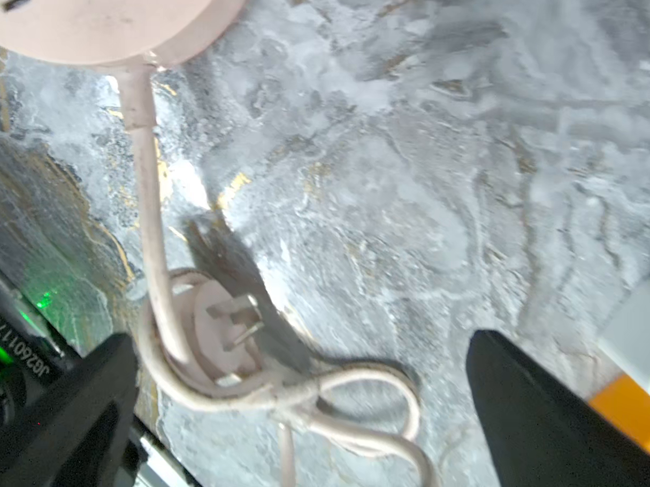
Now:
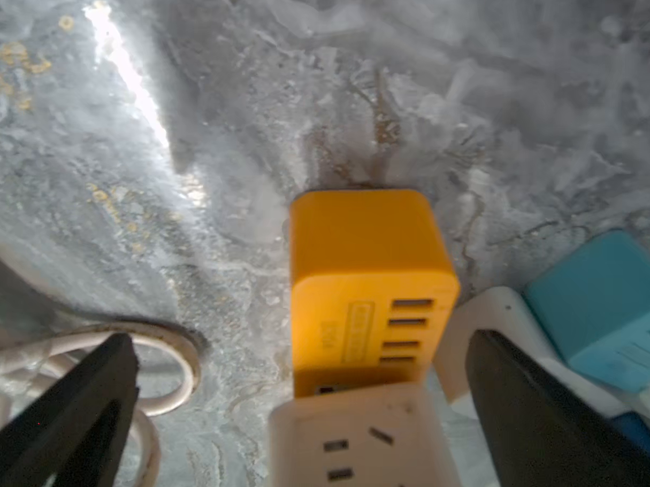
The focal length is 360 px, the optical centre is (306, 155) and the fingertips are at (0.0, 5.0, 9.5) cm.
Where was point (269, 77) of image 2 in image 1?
[449, 146]
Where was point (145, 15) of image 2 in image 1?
[382, 129]
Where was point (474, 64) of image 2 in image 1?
[569, 109]
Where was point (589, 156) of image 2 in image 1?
out of view
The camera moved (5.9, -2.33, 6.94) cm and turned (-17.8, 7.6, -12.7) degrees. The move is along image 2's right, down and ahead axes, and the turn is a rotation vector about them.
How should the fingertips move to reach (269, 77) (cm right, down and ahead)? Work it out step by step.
Match in image 1: (449, 146)
Lens distortion: small
Corrected for the turn = (449, 146) rotated by (17.8, -7.6, 12.7) degrees = (412, 61)
Shift in x = 412 − 269 = 143 px
Pixels from centre = 412 − 306 = 106 px
Depth = (focal length × move right − pixels from centre × move ahead) / shift = (360 × 5.9 − 106 × 6.94) / 143 = (2124 − 735.64) / 143 = 1388.36 / 143 = 9.7 cm
Right of the camera = (x − centre x) × depth / focal length = (269 − 306) × 9.7 / 360 = -1.0 cm
Down from the camera = (y − centre y) × depth / focal length = (77 − 155) × 9.7 / 360 = -2.1 cm
Offset = (right, down, depth) − fingertips = (-1.0, -2.1, 9.7) − (0.0, 5.0, 9.5) = (-1.0, -7.1, 0.2) cm
Between the fingers? no
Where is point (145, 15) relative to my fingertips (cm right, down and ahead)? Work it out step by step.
Match in image 1: (382, 129)
Lens distortion: small
Corrected for the turn = (382, 129) rotated by (17.8, -7.6, 12.7) degrees = (353, 26)
Shift in x = 353 − 145 = 208 px
Pixels from centre = 353 − 306 = 47 px
Depth = (focal length × move right − pixels from centre × move ahead) / shift = (360 × 5.9 − 47 × 6.94) / 208 = (2124 − 326.18) / 208 = 1797.82 / 208 = 8.6 cm
Right of the camera ≈ -3.9 cm
Down from the camera ≈ -3.1 cm
Offset = (right, down, depth) − fingertips = (-3.9, -3.1, 8.6) − (0.0, 5.0, 9.5) = (-3.9, -8.1, -0.9) cm
Between the fingers? no
